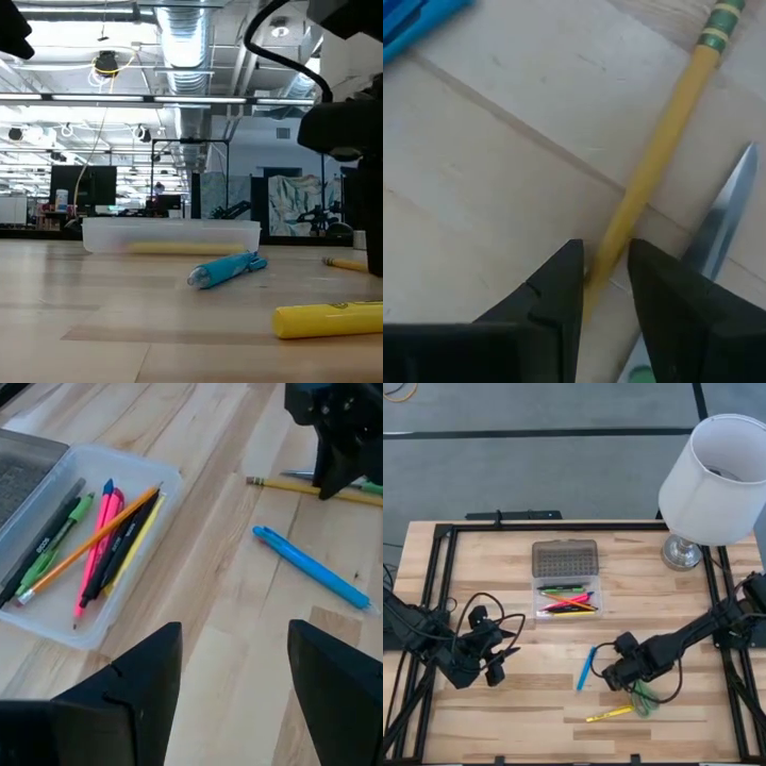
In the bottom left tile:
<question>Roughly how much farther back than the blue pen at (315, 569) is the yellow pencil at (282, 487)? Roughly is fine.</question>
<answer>7 cm</answer>
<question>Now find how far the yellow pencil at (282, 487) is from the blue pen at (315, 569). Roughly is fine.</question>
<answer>12 cm</answer>
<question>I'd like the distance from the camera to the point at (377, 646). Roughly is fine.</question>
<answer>30 cm</answer>
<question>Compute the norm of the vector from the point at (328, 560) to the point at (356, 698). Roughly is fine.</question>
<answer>31 cm</answer>
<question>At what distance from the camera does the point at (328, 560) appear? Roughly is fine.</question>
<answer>35 cm</answer>
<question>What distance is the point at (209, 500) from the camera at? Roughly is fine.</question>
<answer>40 cm</answer>
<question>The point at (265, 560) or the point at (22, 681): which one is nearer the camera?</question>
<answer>the point at (22, 681)</answer>
